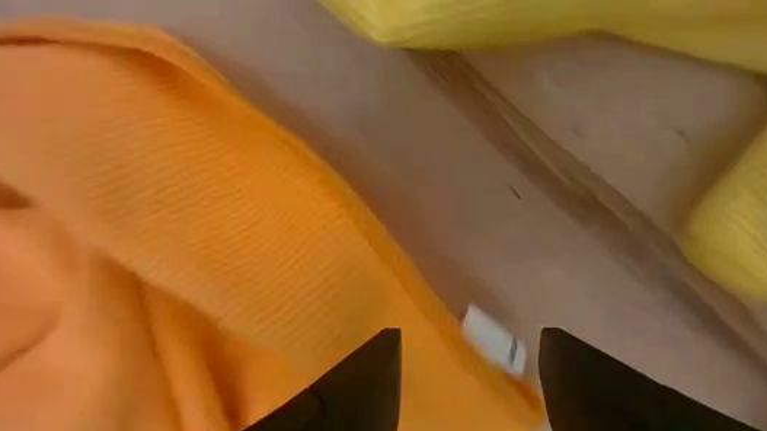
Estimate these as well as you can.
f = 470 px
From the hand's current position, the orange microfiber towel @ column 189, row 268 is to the left.
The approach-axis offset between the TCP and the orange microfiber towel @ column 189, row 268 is 2.5cm.
